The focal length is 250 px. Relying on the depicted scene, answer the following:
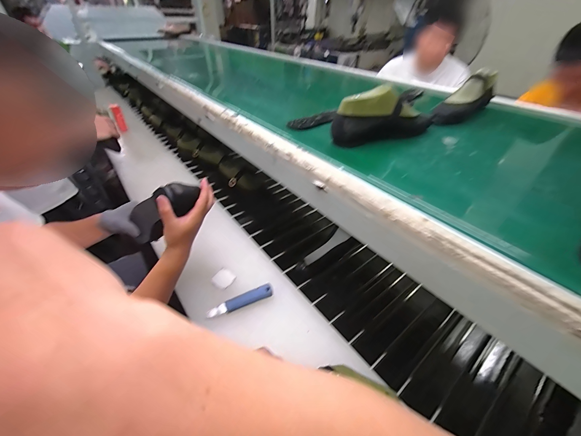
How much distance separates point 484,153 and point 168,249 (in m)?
0.672

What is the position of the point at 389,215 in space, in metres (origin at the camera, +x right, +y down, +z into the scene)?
(0.140, -0.003, 0.356)

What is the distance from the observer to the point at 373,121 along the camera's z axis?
52.5 centimetres

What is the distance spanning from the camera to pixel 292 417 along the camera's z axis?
0.318 ft

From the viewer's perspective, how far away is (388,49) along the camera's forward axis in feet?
7.422

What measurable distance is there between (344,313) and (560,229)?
442mm

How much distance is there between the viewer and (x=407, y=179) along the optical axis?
1.486 feet

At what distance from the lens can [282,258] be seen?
0.784 metres

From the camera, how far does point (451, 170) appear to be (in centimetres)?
47.4

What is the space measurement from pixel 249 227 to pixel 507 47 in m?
2.178

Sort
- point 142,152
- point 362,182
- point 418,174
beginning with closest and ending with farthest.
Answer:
1. point 362,182
2. point 418,174
3. point 142,152

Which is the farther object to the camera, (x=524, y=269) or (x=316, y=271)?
(x=316, y=271)

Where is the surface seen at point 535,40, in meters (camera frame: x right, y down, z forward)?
(1.568, -1.136, 1.604)

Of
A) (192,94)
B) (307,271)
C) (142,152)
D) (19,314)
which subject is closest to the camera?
(19,314)

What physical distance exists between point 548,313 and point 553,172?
13.86 inches

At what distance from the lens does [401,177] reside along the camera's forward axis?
458 mm

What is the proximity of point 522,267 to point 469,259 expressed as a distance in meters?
0.053

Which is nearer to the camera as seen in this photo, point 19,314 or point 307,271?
point 19,314

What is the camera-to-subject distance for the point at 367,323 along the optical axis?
622 mm

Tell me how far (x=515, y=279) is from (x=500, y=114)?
0.685 meters

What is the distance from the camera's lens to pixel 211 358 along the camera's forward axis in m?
0.095

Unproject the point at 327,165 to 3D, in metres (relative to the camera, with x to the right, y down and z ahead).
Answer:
(0.070, -0.099, 0.471)

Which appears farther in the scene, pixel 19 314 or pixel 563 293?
pixel 563 293
